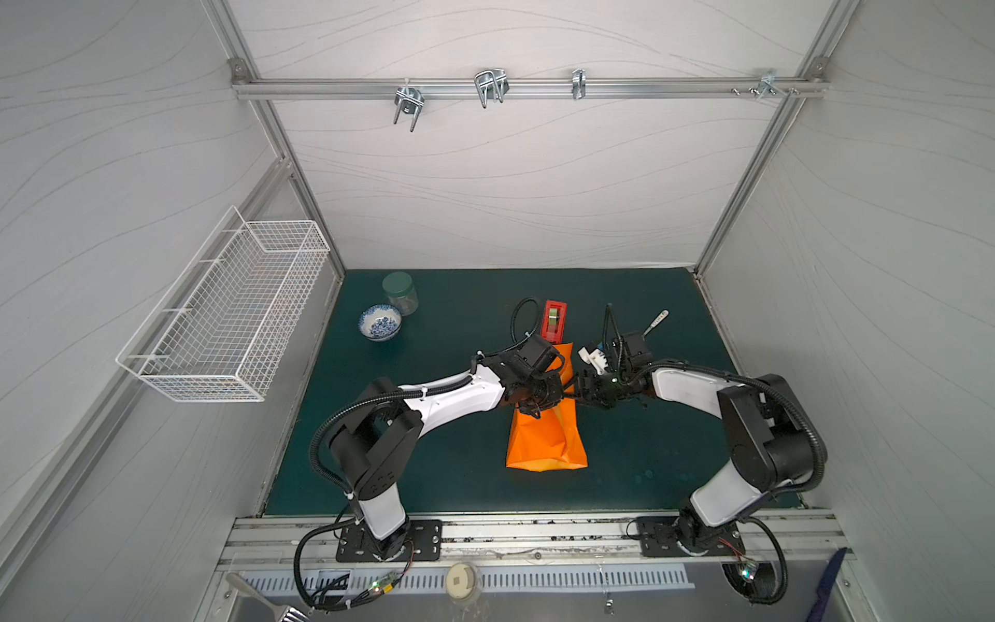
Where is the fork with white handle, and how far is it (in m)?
(665, 313), 1.126 m
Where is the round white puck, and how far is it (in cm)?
(459, 577), 62.0 cm
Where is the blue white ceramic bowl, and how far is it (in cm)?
(379, 322), 109.4 cm
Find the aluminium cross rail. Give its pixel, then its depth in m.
(247, 86), 0.791 m
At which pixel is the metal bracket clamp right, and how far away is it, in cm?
(767, 82), 78.6 cm
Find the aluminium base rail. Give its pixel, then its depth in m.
(815, 535), 0.778 m
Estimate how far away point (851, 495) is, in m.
0.74
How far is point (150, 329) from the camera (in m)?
0.60
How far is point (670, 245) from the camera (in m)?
1.21
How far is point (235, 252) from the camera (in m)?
0.74
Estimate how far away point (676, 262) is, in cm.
127.7
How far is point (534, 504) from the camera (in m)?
0.80
